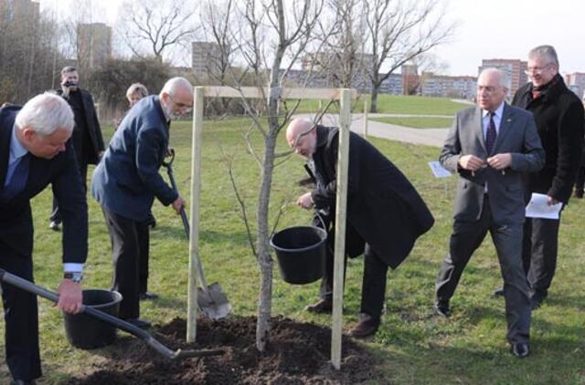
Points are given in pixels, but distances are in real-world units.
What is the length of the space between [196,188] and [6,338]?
1406 millimetres

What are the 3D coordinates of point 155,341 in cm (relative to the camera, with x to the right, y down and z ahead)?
(-81, 89, 343)

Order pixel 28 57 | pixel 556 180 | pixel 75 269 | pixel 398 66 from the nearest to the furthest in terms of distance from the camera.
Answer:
pixel 75 269, pixel 556 180, pixel 28 57, pixel 398 66

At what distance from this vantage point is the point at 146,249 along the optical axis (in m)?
4.95

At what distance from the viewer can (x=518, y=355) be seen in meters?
4.02

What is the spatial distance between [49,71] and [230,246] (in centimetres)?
1972

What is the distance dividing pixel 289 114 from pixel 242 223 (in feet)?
15.4

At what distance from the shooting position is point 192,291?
3865mm

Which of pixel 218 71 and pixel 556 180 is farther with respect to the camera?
pixel 556 180

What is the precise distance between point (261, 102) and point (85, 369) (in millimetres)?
2079

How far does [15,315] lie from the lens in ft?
10.9

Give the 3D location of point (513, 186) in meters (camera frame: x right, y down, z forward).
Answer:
(1.53, -0.04, 4.01)

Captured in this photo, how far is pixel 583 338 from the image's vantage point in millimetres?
4332

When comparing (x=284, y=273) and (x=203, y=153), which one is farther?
(x=203, y=153)

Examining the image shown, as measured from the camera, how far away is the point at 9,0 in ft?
77.0

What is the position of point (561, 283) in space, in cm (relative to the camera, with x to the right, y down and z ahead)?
(261, 88, 559)

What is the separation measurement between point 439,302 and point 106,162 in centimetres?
285

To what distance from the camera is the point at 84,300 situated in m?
4.16

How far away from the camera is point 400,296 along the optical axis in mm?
5227

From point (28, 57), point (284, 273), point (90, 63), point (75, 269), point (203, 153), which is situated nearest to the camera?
point (75, 269)

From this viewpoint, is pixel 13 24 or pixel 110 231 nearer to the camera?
pixel 110 231

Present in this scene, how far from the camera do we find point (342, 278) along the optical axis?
3.60 metres

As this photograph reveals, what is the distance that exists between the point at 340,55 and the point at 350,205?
302cm
